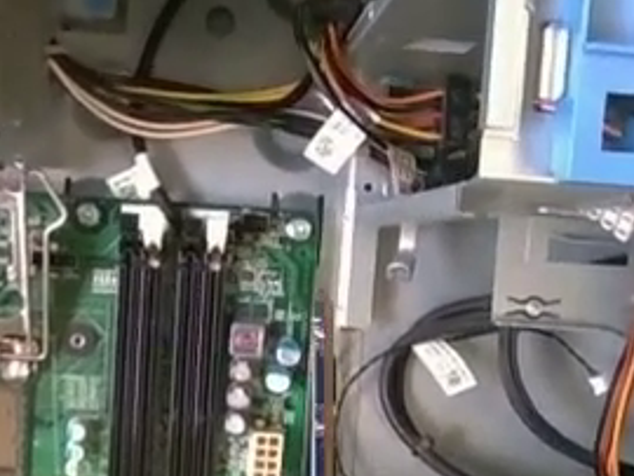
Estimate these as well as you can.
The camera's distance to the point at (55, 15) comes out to 12.3 inches.
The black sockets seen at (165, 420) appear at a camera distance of 12.3 inches.
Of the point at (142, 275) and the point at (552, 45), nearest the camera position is the point at (552, 45).
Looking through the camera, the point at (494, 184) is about 7.4 inches away.
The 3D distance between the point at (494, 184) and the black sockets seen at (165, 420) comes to 6.6 inches.
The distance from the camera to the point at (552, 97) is 7.1 inches.
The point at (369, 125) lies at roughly 11.7 inches from the camera.
